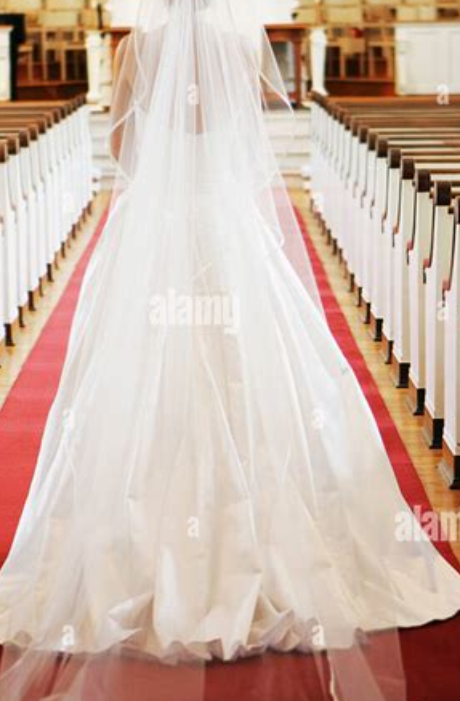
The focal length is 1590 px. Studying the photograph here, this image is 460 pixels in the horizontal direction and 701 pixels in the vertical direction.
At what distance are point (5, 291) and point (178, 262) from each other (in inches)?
145

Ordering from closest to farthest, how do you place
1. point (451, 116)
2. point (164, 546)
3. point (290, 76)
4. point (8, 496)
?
point (164, 546) → point (8, 496) → point (451, 116) → point (290, 76)

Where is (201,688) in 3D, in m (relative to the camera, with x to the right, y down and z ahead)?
(-0.06, 0.74, 3.49)

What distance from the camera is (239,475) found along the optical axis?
12.8ft

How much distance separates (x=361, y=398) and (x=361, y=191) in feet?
15.0

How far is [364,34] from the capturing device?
56.5ft

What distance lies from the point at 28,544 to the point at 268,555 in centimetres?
67

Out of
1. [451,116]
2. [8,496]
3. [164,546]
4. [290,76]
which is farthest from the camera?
[290,76]

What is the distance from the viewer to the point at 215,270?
163 inches

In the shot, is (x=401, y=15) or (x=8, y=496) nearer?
(x=8, y=496)

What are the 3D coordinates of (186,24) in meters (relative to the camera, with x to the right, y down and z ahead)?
(-0.11, -0.85, 4.13)

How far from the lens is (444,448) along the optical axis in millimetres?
5718

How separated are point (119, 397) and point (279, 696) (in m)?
0.93

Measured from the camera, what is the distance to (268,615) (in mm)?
3761

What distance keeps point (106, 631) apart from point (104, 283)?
1009 mm

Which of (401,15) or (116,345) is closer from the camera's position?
(116,345)

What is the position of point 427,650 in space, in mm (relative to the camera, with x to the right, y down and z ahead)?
(474, 720, 3832)

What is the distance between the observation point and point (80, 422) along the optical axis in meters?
4.05

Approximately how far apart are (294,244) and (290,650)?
3.74 ft

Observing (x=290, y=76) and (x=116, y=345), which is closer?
(x=116, y=345)

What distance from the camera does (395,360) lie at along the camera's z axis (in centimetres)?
711

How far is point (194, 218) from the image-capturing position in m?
4.16

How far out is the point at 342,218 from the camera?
9932mm
